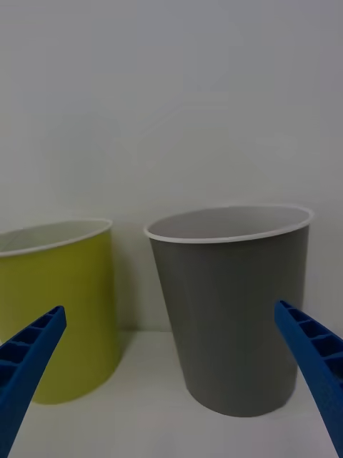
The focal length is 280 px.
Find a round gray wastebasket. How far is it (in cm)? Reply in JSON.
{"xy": [236, 322], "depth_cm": 30.1}
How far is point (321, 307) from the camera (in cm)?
45.5
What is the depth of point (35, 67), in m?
0.458
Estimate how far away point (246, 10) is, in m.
0.374
